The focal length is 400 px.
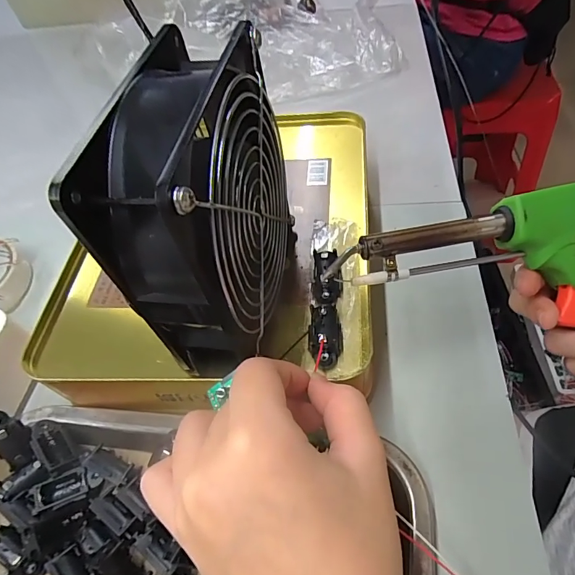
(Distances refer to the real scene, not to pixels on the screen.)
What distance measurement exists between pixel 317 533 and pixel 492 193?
1575 mm

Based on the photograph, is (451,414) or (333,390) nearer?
(333,390)

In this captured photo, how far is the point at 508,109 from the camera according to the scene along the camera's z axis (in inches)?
35.69

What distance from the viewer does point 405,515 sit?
0.186 metres

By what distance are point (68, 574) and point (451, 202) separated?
0.365 m

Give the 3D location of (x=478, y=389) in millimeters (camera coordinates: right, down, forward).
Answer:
(125, 67, 241)

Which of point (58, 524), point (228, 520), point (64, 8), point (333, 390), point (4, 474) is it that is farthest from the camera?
point (64, 8)

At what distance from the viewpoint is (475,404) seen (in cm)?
23.4

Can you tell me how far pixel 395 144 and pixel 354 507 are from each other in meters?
0.355

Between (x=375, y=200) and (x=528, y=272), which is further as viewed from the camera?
(x=375, y=200)

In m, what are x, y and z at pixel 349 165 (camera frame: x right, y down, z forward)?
(0.066, -0.120, 0.418)

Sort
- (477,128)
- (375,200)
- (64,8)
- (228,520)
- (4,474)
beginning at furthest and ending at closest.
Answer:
(477,128), (64,8), (375,200), (4,474), (228,520)

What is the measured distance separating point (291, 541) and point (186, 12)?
22.59 inches

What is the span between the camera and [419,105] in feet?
1.439

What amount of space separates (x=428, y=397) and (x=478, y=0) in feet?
2.698

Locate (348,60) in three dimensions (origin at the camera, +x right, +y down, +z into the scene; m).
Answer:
(0.075, -0.257, 0.492)

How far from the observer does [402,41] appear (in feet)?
1.692

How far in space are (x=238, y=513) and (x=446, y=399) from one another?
0.555 ft

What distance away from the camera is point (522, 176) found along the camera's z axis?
105.1cm

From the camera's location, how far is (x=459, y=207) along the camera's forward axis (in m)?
0.345

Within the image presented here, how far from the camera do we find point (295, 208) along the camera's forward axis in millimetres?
291

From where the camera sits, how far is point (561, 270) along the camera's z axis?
210 mm

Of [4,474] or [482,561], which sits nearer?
[482,561]
